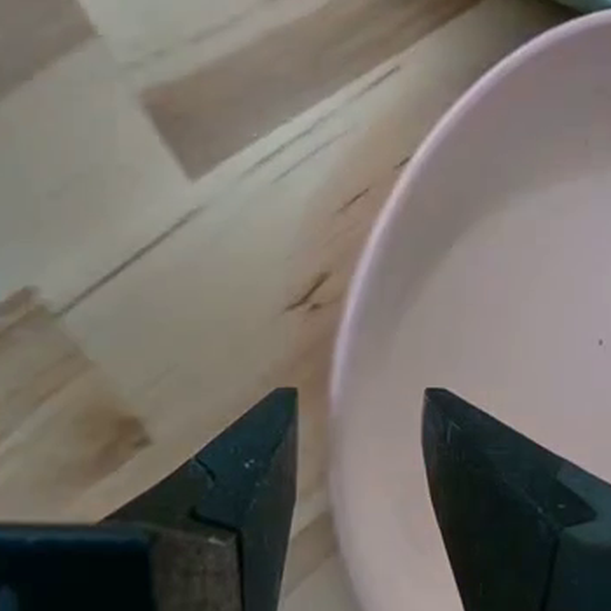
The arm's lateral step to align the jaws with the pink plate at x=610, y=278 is 0.083 m right.
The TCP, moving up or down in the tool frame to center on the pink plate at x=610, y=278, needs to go 0.005 m up.
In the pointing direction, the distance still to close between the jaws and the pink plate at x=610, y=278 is 0.076 m.
